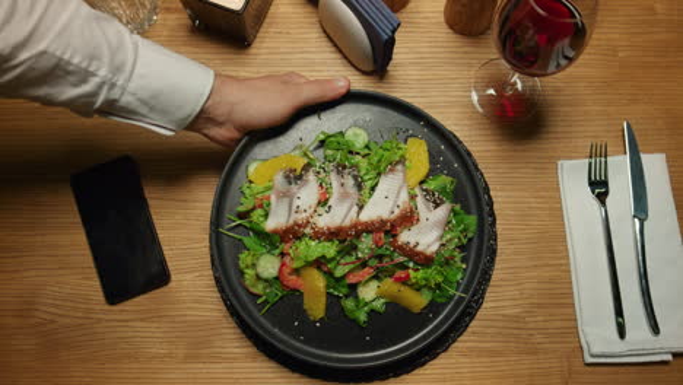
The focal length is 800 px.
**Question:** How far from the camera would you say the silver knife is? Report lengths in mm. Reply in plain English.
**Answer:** About 815 mm from the camera.

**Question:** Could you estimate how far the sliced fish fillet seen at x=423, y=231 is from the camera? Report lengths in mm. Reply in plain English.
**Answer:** Roughly 782 mm.

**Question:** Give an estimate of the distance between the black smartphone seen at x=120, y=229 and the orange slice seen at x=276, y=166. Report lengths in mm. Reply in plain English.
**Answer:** Roughly 177 mm.

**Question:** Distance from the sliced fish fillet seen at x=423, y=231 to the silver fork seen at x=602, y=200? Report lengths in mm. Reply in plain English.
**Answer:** 196 mm

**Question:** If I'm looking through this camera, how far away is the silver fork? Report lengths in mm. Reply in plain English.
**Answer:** Maybe 825 mm.

